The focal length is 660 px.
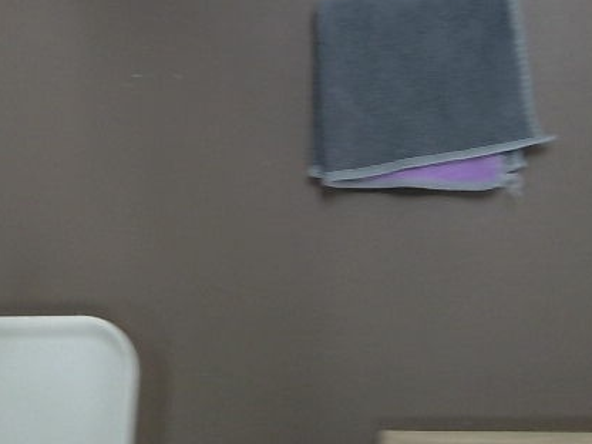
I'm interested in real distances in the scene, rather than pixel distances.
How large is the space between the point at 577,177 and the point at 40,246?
326mm

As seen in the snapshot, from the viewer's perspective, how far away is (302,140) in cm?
40.3

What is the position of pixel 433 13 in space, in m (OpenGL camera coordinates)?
(0.084, 0.127, -0.398)

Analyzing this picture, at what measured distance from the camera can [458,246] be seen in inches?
14.99

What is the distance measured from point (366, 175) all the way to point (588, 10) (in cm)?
17.1

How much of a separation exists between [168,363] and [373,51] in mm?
223

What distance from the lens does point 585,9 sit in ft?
1.306

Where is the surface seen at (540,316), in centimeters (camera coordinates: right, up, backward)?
(13.6, -5.3, -36.8)

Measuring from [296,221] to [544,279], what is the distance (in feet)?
0.475

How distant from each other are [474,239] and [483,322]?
0.154ft

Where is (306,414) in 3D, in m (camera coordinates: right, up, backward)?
(0.006, -0.108, -0.373)

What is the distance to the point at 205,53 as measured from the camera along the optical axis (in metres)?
0.422

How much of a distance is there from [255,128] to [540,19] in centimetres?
18.7

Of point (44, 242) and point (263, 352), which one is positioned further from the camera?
point (44, 242)

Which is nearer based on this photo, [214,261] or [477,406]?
[477,406]

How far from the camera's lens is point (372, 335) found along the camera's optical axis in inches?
14.84

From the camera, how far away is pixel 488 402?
14.28 inches

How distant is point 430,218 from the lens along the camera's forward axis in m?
0.386

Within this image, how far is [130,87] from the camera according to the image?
1.391 ft

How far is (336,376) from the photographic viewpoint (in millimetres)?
375

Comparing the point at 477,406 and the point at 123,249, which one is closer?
the point at 477,406
